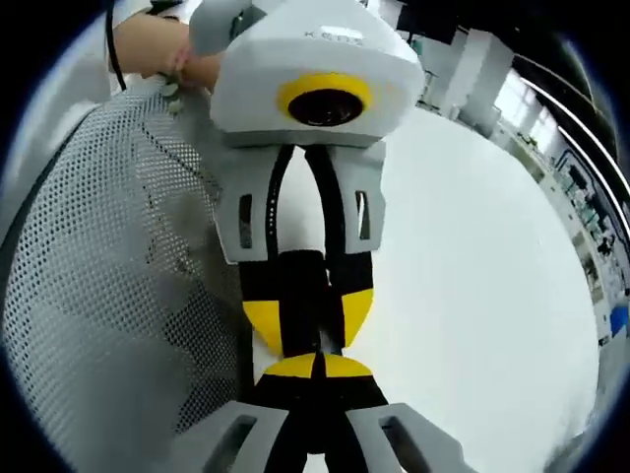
[INFO] farther target (point (394, 386), point (415, 288)): point (415, 288)
[INFO] point (227, 239) camera distance (cm): 10.6
[INFO] point (466, 115)/point (429, 195) farther from lens: point (466, 115)
[INFO] point (403, 368) depth estimate (cm): 13.9
